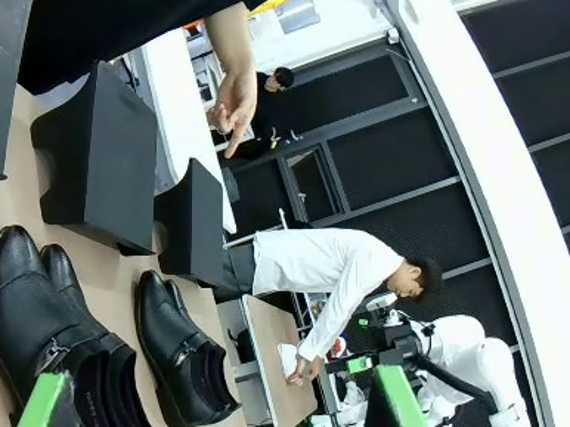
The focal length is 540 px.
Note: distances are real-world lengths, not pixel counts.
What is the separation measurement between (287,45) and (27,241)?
4.229m

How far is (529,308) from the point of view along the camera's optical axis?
363.9cm

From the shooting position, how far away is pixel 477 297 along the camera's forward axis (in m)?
4.019

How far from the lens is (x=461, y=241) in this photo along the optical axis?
4.151 metres

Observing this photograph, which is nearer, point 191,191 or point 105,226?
point 105,226

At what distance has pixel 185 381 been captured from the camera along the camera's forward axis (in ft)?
2.614

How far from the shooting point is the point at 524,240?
3753 millimetres

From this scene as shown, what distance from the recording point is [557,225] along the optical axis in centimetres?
368.6

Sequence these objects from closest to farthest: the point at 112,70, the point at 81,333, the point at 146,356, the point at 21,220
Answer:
1. the point at 81,333
2. the point at 21,220
3. the point at 112,70
4. the point at 146,356

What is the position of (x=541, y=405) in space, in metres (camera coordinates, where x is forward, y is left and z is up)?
(3.571, -1.975, -1.414)

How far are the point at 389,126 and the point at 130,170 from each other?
12.690ft

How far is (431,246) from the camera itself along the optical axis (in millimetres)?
4217

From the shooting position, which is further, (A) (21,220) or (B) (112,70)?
(B) (112,70)

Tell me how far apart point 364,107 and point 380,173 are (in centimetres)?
58.8

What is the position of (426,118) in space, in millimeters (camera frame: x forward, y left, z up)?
(4350, -1189, 789)

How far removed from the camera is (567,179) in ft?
12.183

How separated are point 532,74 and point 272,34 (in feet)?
7.323

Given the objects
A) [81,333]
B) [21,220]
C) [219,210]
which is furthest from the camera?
[219,210]

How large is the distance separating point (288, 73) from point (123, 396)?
4.095 metres

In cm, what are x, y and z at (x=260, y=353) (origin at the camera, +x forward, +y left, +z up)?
(200.7, 8.8, -53.7)

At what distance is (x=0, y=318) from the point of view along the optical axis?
0.465 meters

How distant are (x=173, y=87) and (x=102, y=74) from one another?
941 millimetres

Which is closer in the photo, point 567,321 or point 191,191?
point 191,191
